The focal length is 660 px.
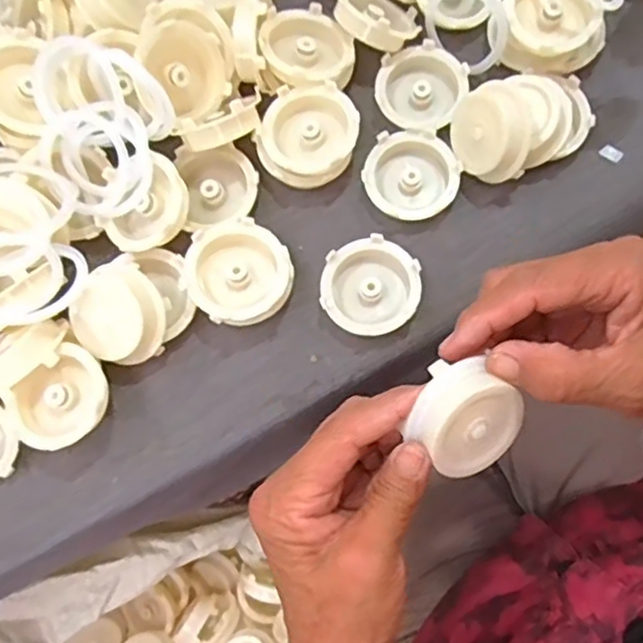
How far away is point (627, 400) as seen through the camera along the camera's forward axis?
0.259 m

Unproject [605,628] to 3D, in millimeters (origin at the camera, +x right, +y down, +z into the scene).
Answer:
(121, 130, 269)

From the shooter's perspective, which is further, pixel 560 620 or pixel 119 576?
pixel 119 576

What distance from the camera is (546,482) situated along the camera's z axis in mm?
489

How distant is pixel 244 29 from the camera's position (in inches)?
15.84

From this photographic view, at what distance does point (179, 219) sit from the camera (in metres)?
0.398

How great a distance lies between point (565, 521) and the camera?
42.3 centimetres

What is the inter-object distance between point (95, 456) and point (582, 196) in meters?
0.342

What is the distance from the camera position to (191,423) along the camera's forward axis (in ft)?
1.335

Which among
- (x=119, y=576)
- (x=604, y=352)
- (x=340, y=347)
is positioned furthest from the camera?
(x=119, y=576)

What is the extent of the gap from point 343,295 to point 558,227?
14.4 centimetres

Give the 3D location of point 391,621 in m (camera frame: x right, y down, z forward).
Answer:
(0.029, 0.123, 0.267)

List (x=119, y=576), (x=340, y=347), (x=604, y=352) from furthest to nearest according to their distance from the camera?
(x=119, y=576) → (x=340, y=347) → (x=604, y=352)

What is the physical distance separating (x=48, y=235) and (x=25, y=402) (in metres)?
0.096

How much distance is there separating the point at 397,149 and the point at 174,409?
0.212 metres

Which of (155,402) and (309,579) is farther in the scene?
(155,402)

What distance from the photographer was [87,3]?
41.3cm

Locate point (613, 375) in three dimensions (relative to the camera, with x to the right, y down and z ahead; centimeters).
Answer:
(11.8, 2.2, 25.8)

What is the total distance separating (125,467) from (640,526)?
1.013ft

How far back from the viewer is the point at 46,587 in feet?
1.828

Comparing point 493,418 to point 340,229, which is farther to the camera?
point 340,229

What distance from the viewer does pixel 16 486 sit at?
1.348ft

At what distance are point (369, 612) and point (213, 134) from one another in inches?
11.26
